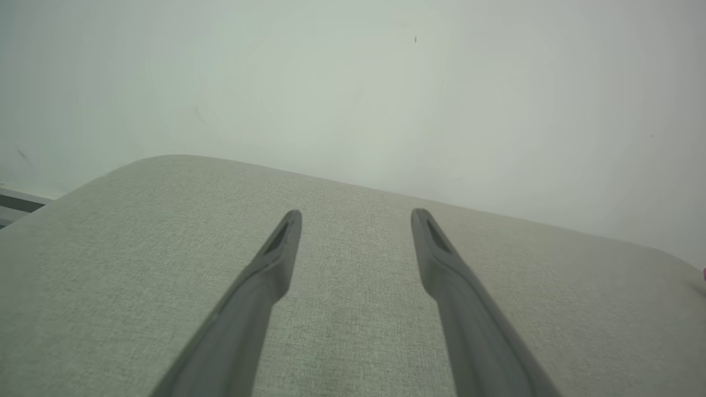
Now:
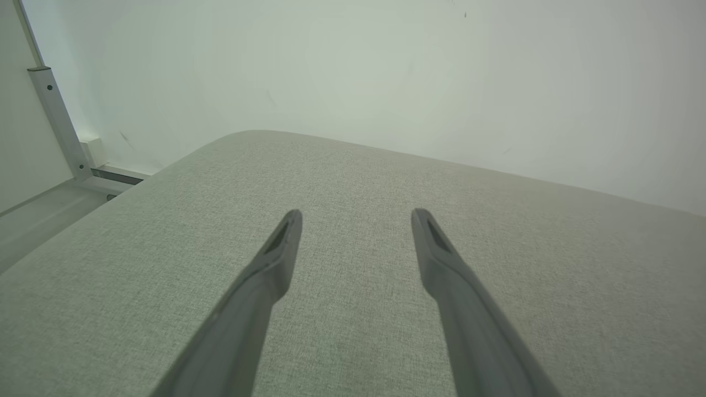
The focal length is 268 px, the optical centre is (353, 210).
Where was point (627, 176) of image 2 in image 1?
[571, 206]
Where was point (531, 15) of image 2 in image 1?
[479, 44]
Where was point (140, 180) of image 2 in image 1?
[41, 204]
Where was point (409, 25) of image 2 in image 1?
[355, 46]
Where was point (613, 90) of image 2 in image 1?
[557, 123]
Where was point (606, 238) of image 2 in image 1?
[562, 293]
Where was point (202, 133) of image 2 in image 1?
[118, 152]
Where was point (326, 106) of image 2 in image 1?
[265, 127]
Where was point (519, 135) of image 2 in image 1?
[469, 164]
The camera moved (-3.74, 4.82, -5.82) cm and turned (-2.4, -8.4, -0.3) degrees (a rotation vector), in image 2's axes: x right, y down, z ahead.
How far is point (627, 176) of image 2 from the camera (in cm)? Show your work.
Match in image 1: (571, 206)
Lens distortion: too large to triangulate
Depth ≈ 60.6 cm
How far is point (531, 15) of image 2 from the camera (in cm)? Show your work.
Match in image 1: (479, 44)
Lens distortion: too large to triangulate
Depth ≈ 49.0 cm
